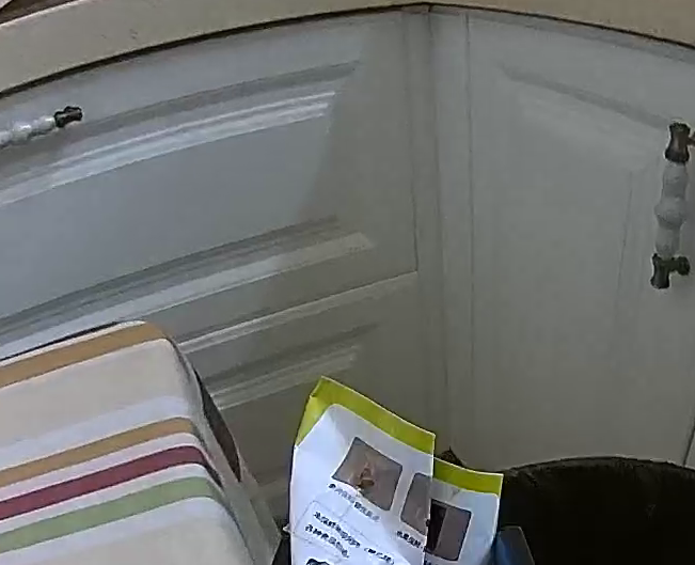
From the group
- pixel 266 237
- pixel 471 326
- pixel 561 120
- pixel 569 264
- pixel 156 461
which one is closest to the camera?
pixel 156 461

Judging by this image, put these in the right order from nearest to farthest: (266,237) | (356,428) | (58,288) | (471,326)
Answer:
(356,428) < (58,288) < (266,237) < (471,326)

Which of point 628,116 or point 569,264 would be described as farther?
point 569,264

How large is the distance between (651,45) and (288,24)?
0.343 meters

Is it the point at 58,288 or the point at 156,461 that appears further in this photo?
the point at 58,288

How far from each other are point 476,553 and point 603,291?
17.82 inches

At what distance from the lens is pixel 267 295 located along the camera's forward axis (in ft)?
2.367

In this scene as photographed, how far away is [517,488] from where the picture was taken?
0.300m

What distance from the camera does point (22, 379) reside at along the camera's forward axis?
0.317m

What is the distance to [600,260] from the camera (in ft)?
1.675

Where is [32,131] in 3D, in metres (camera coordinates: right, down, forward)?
(-0.281, -0.143, 0.530)

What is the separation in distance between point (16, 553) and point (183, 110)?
47.4cm

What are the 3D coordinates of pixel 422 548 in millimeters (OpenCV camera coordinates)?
(13, 45, 105)

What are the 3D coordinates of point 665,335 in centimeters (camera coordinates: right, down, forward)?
(24.0, 3.4, 45.5)

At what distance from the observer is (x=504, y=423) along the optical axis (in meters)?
0.741

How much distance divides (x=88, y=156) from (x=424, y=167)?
35.9cm

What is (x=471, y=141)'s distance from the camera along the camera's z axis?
2.146 feet

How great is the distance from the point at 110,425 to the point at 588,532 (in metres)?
0.244

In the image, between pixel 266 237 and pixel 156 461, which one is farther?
pixel 266 237

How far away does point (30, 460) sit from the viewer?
0.256 metres

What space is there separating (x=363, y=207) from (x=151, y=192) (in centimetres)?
23.2

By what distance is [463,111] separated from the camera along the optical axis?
2.134ft

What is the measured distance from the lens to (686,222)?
1.327 ft
